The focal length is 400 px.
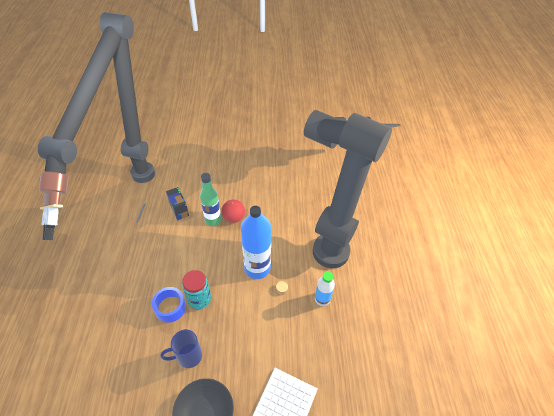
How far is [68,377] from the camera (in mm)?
1120

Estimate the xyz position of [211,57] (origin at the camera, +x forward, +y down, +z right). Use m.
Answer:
(2.123, -0.788, -0.344)

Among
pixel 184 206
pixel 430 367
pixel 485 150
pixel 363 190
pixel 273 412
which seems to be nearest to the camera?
pixel 273 412

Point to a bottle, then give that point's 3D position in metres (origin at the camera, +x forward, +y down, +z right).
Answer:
[256,244], at (1.159, 0.104, -0.059)

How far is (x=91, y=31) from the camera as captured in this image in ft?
7.423

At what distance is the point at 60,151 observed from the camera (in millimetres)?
1115

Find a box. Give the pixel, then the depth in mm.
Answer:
(177, 203), 1415 mm

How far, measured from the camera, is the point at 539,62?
7.093 feet

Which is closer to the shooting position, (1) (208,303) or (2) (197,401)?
(2) (197,401)

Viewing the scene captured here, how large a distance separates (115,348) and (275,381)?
474 mm

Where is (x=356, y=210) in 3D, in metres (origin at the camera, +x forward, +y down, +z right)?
(1.508, 0.009, 0.296)

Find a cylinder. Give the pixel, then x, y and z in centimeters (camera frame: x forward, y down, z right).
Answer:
(282,288), at (128.0, 25.3, 1.6)

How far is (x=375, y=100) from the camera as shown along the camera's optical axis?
6.320 feet

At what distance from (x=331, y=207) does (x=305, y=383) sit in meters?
0.500

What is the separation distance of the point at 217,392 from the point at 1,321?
0.698m

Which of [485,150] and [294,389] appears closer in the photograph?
[294,389]

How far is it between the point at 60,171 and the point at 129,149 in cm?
34.9

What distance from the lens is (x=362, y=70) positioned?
207.9 centimetres

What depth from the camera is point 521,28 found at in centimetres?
238.1

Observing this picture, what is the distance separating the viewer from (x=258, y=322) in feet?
4.037
